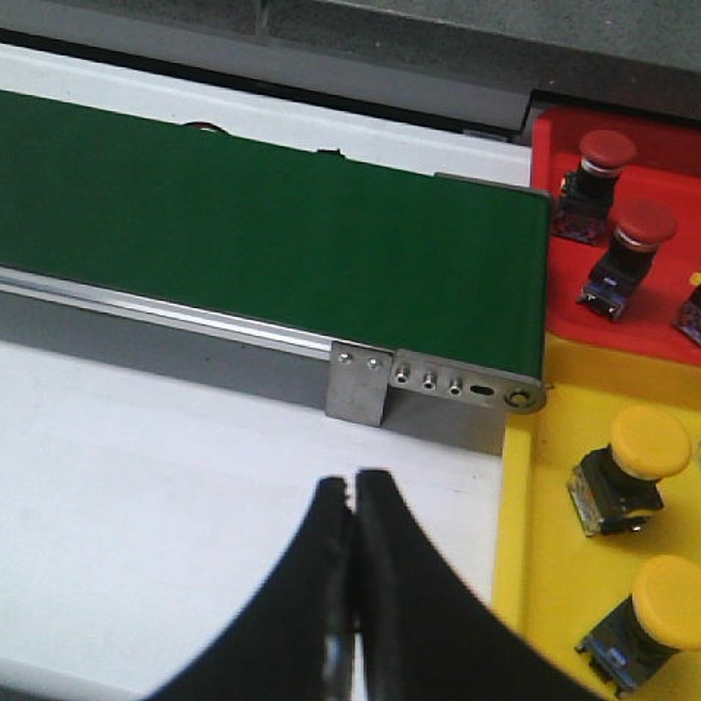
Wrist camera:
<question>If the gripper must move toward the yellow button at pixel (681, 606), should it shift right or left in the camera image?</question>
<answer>right</answer>
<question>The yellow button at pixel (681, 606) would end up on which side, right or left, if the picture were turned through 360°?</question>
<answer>right</answer>
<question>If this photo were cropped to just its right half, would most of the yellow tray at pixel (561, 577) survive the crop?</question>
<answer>yes</answer>
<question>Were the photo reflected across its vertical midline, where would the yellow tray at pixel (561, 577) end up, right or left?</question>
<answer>left</answer>
